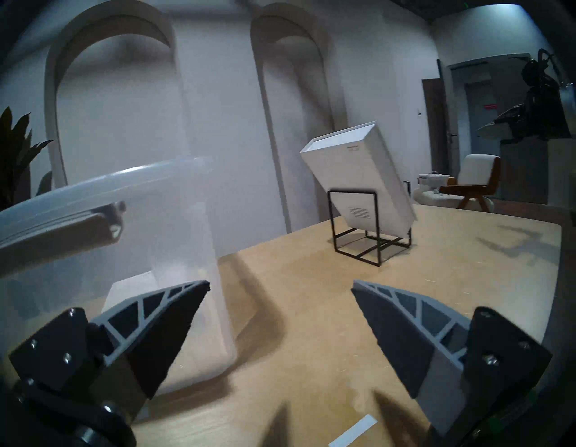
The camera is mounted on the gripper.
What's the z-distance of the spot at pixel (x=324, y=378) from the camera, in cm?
Approximately 20.7 cm.
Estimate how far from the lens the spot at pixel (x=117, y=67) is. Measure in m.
Approximately 1.091 m.
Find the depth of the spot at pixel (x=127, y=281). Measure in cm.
Approximately 16.0 cm.
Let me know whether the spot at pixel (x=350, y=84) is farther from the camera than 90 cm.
Yes.
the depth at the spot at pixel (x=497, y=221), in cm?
Approximately 46.7 cm.
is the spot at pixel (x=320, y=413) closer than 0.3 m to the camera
Yes.
